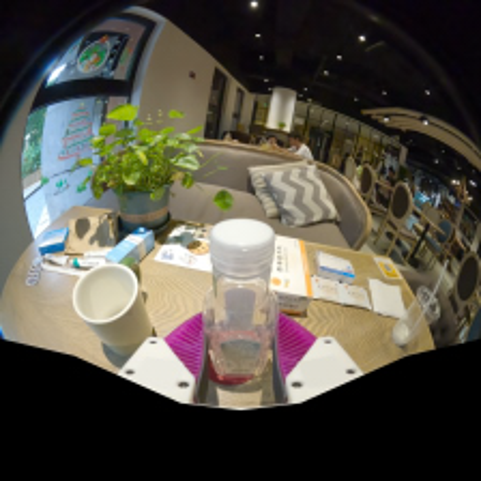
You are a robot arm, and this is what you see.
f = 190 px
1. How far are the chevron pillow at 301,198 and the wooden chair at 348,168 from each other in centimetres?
approximately 295.7 cm
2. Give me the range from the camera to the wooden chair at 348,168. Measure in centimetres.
approximately 308.1 cm
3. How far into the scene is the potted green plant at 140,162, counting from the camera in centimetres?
approximately 28.7 cm
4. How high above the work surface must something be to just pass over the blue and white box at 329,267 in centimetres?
approximately 2.6 cm
